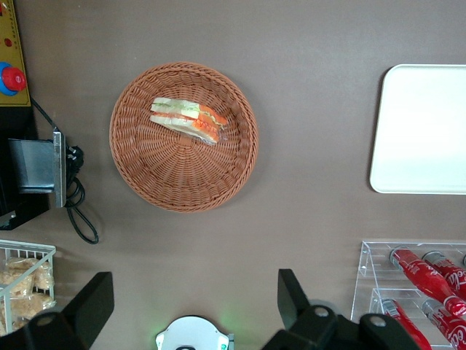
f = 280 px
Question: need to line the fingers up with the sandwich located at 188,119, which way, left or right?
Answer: Left.

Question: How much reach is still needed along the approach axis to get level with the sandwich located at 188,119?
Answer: 0.33 meters.

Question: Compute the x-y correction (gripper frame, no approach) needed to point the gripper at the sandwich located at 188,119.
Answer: 0.06 meters to the left and 0.10 meters up.

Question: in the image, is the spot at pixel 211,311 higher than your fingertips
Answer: No.

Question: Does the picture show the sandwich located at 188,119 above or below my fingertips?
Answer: Above.

